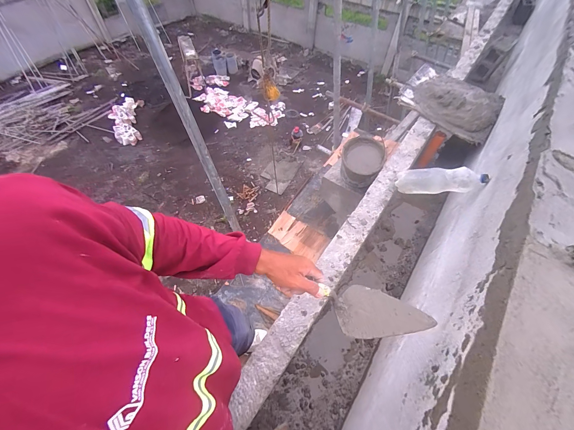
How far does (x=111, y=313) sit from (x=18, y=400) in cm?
6.7

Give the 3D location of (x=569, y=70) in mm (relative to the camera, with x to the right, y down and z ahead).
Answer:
(863, -440, 813)

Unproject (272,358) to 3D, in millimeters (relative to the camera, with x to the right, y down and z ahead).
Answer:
(-40, 389, 721)

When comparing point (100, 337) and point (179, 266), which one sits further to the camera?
point (179, 266)

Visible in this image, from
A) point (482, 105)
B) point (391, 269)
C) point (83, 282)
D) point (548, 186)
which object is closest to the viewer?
point (83, 282)

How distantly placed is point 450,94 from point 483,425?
153.6cm

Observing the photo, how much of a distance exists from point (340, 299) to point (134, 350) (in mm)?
413

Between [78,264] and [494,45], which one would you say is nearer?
[78,264]

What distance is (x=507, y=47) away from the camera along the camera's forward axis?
75.75 inches

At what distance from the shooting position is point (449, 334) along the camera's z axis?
1.725ft

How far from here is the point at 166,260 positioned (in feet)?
1.415

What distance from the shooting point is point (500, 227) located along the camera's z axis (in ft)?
1.903

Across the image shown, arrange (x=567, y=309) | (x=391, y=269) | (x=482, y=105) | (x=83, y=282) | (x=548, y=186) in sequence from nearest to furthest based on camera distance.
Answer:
(x=83, y=282) → (x=567, y=309) → (x=548, y=186) → (x=391, y=269) → (x=482, y=105)

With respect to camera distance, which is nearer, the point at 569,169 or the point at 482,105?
the point at 569,169

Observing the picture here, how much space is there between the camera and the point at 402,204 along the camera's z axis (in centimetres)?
139.3

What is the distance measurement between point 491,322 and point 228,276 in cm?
42.8

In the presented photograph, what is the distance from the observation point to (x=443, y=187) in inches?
37.47

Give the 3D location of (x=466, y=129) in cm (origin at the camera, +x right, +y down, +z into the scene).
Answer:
(88.4, -41.9, 131.1)

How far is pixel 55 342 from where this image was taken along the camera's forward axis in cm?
17.2

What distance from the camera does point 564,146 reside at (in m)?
0.605

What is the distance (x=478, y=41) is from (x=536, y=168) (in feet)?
6.344

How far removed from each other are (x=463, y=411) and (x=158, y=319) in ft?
1.349

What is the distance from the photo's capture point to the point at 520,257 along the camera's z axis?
44.6 centimetres
